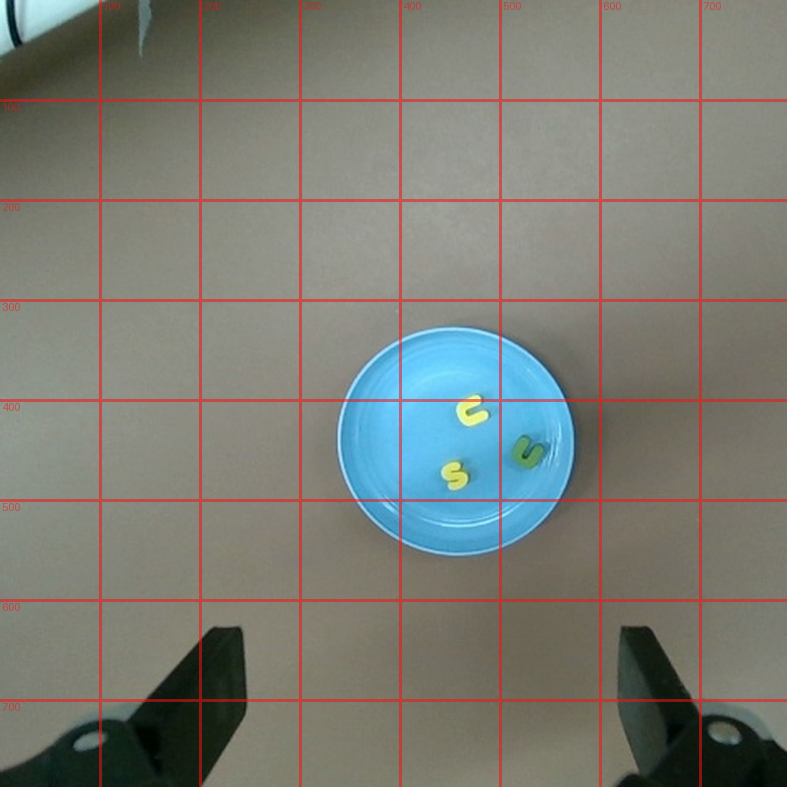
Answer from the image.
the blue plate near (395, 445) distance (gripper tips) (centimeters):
39
